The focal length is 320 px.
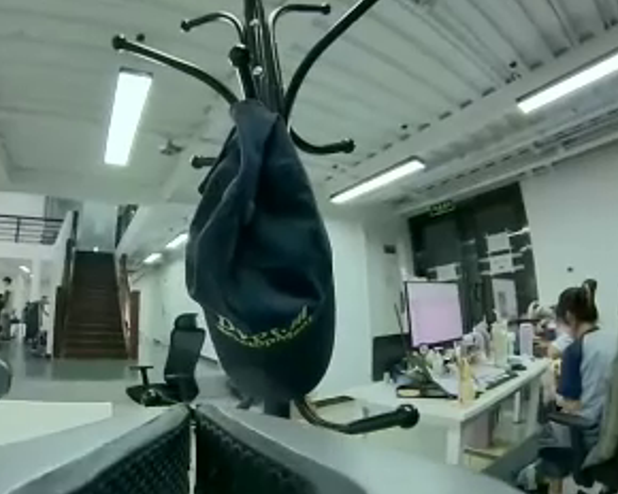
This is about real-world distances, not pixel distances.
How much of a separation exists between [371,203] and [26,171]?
15.259 ft

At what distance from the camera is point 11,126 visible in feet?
6.791

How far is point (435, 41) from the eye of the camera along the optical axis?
215.1cm

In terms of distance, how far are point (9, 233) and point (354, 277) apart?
5989 millimetres

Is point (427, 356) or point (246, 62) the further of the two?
point (427, 356)

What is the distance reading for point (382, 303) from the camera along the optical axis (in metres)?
4.507

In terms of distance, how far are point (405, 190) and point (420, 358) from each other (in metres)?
3.327

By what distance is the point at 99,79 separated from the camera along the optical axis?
191.0cm

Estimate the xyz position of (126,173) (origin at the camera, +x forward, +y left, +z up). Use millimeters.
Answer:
(3477, 2191, 949)

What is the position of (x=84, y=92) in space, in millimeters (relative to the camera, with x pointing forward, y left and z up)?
(1988, 1693, 1285)

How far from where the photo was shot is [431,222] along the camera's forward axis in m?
5.052

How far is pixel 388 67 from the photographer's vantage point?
94.46 inches

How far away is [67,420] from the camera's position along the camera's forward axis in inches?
31.44

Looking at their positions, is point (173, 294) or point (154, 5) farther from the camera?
point (173, 294)

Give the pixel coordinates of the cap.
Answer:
[261, 258]

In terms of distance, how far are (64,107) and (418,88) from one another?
301.7 cm

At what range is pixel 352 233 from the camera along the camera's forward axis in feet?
14.675

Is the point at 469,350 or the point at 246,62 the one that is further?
the point at 469,350
